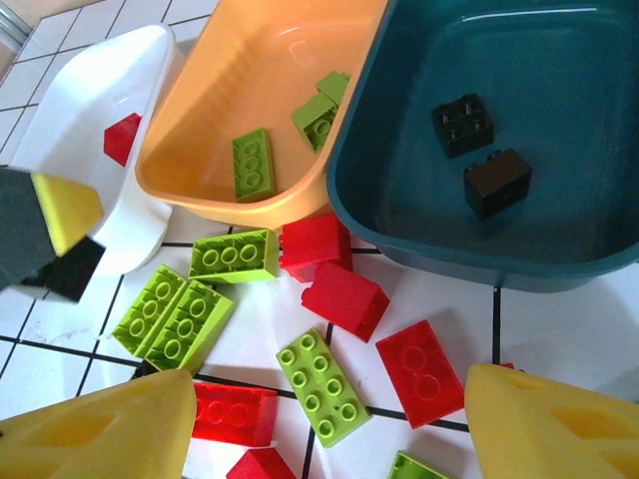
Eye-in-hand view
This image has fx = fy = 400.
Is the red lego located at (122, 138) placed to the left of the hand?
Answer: yep
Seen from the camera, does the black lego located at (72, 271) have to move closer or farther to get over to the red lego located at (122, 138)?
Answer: farther
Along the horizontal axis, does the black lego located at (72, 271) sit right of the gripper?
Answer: nope
